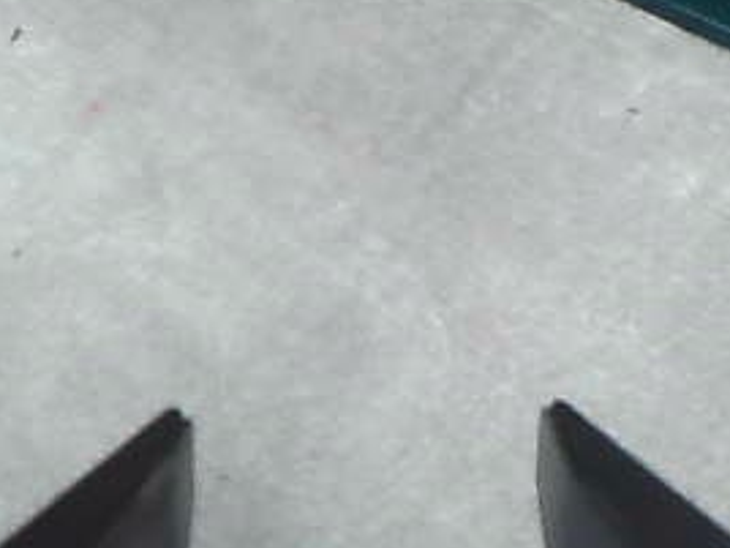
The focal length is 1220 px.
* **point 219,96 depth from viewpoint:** 36.1 centimeters
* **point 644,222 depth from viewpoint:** 31.4 centimeters
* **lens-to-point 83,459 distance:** 33.1 centimeters
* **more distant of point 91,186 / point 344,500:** Point 91,186
